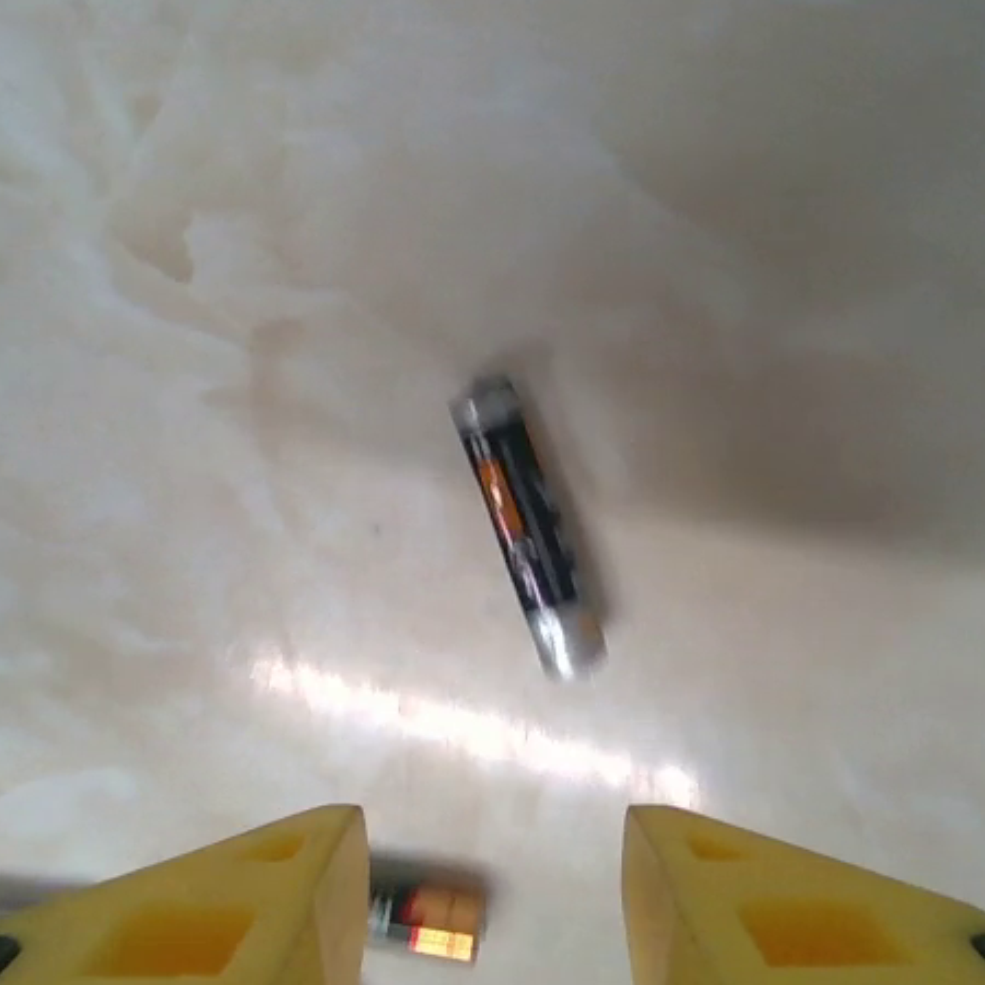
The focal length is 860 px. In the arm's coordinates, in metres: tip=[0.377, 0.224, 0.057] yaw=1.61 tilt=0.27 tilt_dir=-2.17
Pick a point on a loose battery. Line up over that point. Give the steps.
Loose battery: at (532, 557)
Where the gripper would land: (550, 678)
Offset right in the picture ≈ -0.002 m
Offset up in the picture ≈ 0.021 m
Picture right, in the arm's axes = (cos(yaw), sin(yaw)) = (cos(1.61), sin(1.61)) = (-0.039, 0.999)
Picture up, in the arm's axes = (-sin(yaw), cos(yaw)) = (-0.999, -0.039)
Move = offset right × picture right + offset up × picture up = -0.002 × (-0.039, 0.999) + 0.021 × (-0.999, -0.039) = (-0.021, -0.003) m
New position = tip + move = (0.377, 0.224) + (-0.021, -0.003) = (0.356, 0.221) m
Length of the move = √((-0.021)² + (-0.003)²) = 0.021 m
Already lined up (within 0.02 m)? 0.021 ≥ 0.02, so no
